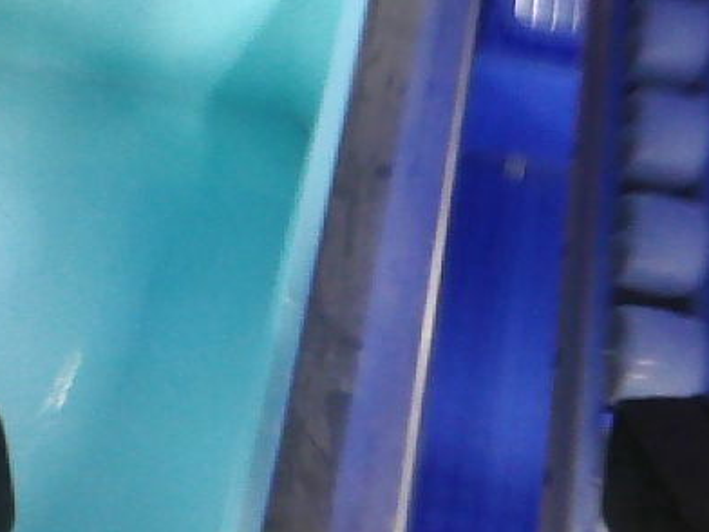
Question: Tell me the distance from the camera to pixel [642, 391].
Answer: About 27 cm.

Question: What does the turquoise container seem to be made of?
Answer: It seems to be made of smooth plastic.

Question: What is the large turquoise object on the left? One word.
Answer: Bin

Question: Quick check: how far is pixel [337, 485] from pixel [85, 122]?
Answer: About 13 cm, straight-line.

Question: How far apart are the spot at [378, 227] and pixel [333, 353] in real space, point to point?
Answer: I'd say 4 cm.

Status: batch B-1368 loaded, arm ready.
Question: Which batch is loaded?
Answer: The loaded batch is B-1368.

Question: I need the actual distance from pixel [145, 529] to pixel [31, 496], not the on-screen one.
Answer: I get 3 cm.

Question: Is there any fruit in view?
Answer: No, there is no fruit in view.

